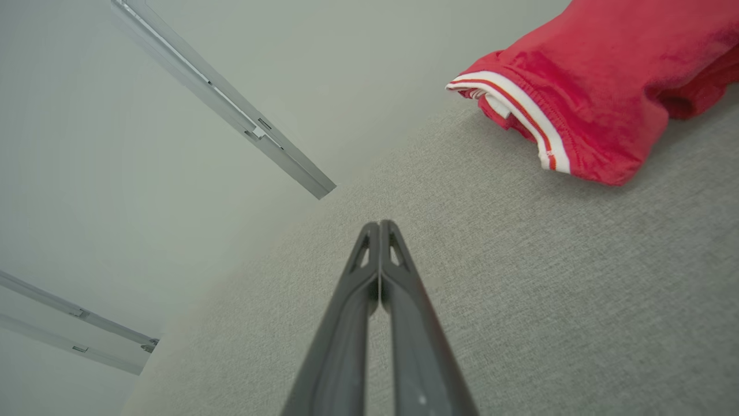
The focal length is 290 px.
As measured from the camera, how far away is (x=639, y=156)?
15.2cm

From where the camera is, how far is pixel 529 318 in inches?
6.30

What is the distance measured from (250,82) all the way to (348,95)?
22.7 centimetres

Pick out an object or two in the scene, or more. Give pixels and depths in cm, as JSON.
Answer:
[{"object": "garment", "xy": [601, 92], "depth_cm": 16.1}]

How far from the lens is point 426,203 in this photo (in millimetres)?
276

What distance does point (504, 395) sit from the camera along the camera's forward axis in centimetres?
14.7

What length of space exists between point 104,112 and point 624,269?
3.151 ft

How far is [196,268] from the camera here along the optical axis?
95.8 centimetres

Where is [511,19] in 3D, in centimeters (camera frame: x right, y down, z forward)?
(31.0, -41.3, 61.1)

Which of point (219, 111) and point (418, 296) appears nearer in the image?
point (418, 296)

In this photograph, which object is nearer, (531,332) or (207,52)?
(531,332)

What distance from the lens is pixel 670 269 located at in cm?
13.2

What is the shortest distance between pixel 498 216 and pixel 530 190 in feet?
0.098

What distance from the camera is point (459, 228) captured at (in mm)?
230

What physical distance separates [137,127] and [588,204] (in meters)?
0.895

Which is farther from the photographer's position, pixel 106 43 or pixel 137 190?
pixel 137 190

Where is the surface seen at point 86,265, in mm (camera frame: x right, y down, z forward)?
(-950, 194, 911)

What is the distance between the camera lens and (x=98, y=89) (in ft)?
2.046
